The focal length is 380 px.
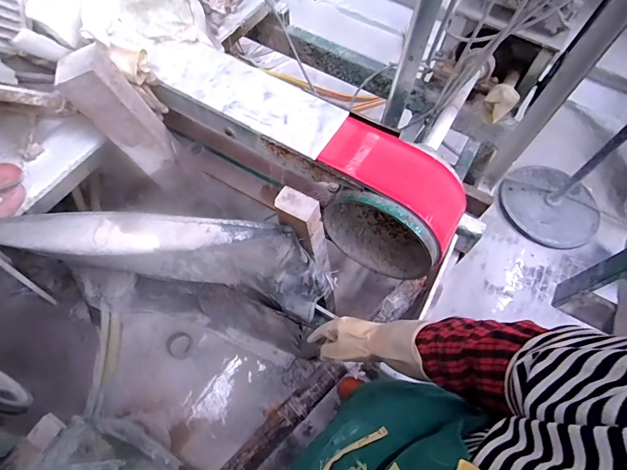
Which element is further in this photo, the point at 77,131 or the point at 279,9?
the point at 279,9

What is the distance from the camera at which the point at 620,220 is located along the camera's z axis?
159.4 cm

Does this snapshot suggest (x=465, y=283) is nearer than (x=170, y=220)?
No

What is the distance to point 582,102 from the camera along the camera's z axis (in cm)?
195.3

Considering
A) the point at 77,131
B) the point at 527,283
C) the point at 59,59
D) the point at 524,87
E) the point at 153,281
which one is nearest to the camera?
the point at 59,59

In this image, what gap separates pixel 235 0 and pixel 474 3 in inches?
25.84

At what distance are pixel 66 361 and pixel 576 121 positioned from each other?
7.880ft

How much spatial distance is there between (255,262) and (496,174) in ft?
2.617

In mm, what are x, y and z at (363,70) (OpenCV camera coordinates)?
(174, -571, 1313)

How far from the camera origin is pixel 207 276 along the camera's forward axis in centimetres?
108.8

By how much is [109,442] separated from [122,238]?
457 millimetres

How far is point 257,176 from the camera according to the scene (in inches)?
40.88

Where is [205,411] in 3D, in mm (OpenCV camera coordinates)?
(-347, 568, 1216)

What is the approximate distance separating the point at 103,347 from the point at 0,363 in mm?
329

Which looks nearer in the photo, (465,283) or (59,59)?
(59,59)

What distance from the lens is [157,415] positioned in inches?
46.69

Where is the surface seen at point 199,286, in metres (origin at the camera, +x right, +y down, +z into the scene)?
(-0.369, 0.164, 1.220)

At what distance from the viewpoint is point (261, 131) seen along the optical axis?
0.754 m

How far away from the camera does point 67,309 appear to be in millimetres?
1314

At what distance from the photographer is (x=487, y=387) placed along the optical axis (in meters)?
0.362

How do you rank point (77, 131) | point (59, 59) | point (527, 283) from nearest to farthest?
point (59, 59), point (77, 131), point (527, 283)

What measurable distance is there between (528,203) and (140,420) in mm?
1671

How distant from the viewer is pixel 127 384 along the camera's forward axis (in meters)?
1.212
